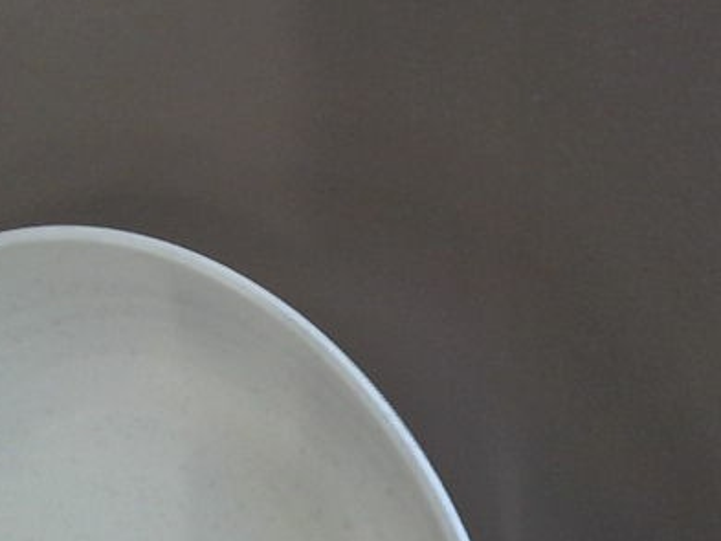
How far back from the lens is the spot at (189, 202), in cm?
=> Around 19.7 cm
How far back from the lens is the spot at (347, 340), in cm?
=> Around 17.8 cm
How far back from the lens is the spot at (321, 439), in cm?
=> Around 17.2 cm
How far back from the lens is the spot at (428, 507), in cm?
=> Around 16.2 cm
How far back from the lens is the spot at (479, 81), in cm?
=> Around 16.8 cm
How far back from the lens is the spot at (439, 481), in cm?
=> Around 16.6 cm
